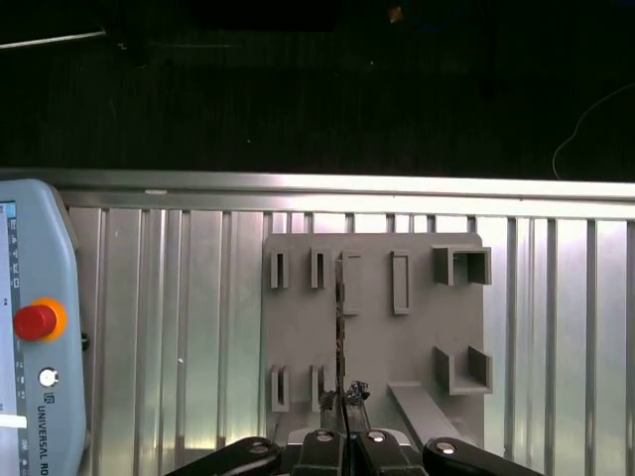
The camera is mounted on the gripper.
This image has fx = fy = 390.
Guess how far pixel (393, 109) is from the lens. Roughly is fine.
119 cm.
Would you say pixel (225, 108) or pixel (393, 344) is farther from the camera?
Pixel (225, 108).
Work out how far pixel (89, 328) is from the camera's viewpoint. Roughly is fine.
38 cm.
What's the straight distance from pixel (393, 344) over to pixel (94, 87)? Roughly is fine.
125 cm.
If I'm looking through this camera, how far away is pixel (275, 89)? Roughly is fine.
119 cm.
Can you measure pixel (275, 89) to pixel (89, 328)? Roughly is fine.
99 cm.
